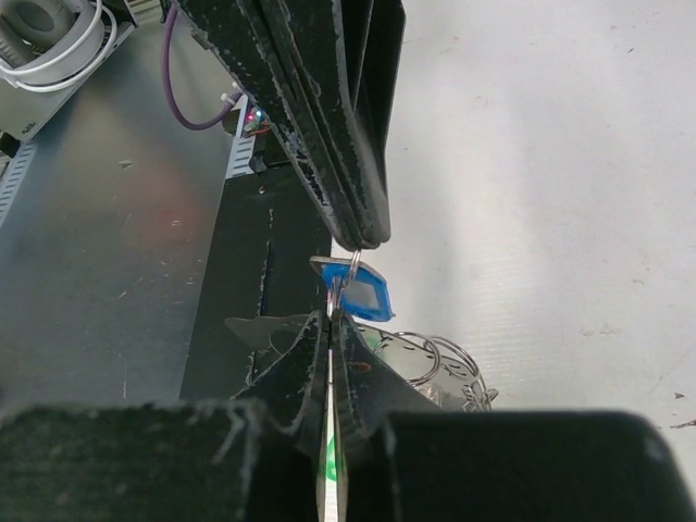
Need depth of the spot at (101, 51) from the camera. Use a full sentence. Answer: The camera is separated from the spot at (101, 51) by 67.0 cm.
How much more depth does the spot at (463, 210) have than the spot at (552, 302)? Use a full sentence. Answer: Taking the spot at (552, 302) as the reference, the spot at (463, 210) is farther away by 5.8 cm.
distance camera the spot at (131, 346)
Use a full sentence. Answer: The z-distance from the camera to the spot at (131, 346) is 43.4 cm.
